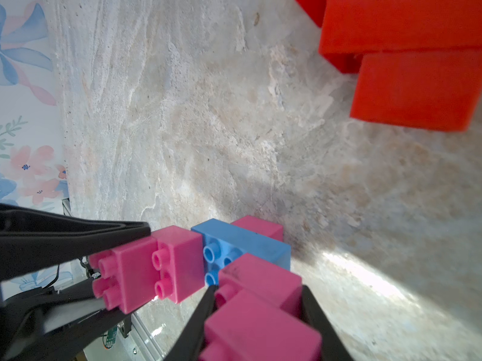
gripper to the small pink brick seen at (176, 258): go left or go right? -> Left, that's it.
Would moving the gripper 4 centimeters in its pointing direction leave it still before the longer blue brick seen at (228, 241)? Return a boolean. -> false
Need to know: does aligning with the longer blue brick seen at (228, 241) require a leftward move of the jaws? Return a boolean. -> true
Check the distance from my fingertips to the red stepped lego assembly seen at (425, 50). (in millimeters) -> I'd put it at 104 millimeters.
